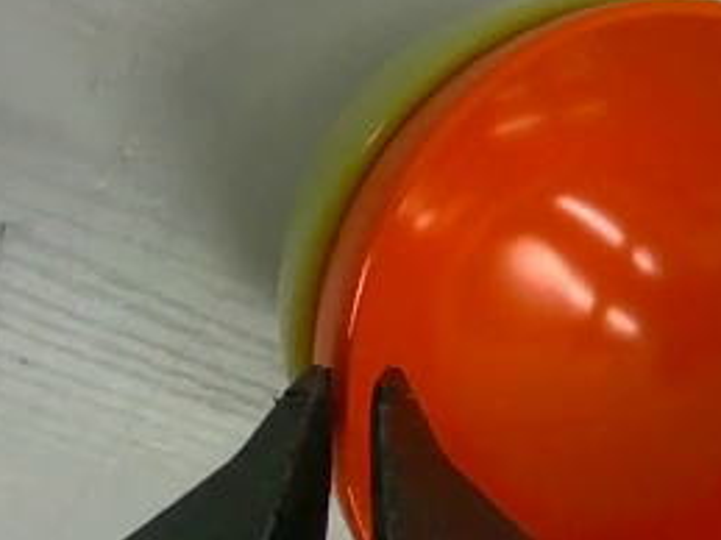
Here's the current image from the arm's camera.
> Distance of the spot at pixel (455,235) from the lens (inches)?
7.8 inches
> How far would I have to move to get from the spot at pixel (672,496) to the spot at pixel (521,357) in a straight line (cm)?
3.8 centimeters
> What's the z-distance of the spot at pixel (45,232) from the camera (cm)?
21.0 centimeters
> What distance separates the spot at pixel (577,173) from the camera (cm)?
19.7 centimeters
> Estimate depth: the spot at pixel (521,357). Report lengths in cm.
20.7 centimeters
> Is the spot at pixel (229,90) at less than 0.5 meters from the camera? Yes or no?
yes
